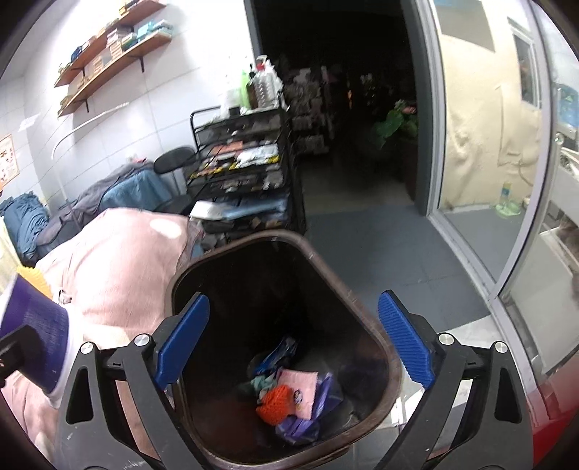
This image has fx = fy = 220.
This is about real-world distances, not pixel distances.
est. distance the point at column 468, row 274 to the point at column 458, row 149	31 inches
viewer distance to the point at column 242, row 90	29 inches
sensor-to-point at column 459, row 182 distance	47 inches
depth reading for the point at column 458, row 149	42 inches
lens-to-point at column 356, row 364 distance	10 inches
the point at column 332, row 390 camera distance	14 inches
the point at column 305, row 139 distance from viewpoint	117 inches
